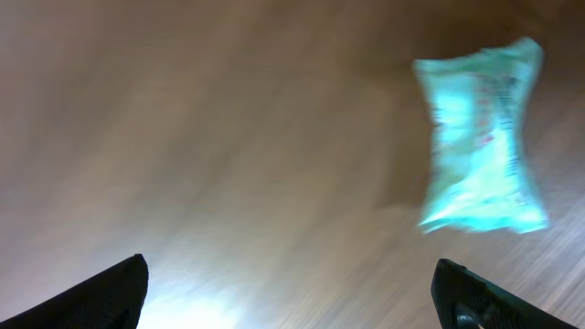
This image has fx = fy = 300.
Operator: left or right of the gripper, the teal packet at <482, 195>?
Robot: right
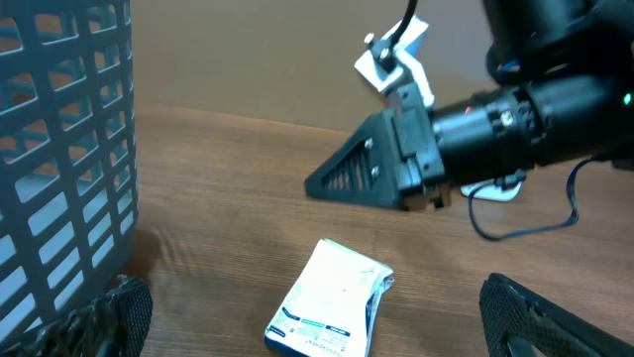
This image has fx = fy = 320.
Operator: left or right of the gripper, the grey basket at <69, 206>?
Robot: left
